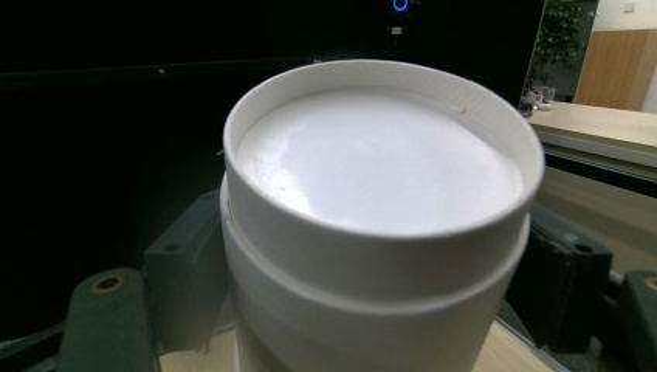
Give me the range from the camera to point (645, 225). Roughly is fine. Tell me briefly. 4 feet, roughly.
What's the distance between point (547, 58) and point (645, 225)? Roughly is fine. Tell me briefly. It comes to 11 feet.
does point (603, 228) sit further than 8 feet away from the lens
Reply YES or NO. NO
